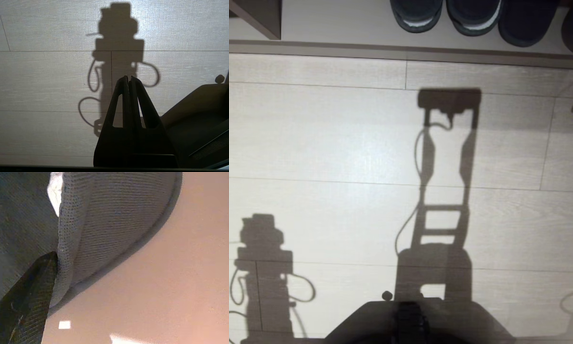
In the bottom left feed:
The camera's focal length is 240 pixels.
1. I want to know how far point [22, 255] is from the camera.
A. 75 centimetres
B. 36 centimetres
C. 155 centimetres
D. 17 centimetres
D
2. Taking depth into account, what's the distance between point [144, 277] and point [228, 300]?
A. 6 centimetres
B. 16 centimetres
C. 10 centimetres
C
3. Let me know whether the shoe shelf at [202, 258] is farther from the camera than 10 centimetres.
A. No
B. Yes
B
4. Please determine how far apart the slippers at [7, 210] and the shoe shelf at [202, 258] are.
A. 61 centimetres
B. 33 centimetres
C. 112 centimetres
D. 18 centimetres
D
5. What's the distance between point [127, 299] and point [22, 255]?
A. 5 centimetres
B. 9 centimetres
B
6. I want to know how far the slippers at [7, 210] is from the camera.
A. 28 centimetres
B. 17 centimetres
B
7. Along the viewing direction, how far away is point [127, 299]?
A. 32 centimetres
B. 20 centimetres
B
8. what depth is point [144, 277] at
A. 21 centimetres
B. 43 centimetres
A
